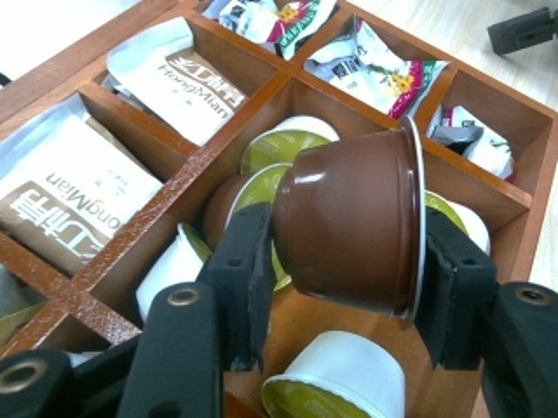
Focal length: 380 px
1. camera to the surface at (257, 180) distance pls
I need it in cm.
13.9
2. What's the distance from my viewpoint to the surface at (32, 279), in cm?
11.8
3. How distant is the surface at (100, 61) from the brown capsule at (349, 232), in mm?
139
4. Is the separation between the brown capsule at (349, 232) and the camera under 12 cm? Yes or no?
yes
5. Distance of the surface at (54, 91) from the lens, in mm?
153
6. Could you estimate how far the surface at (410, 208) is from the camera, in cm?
7.7
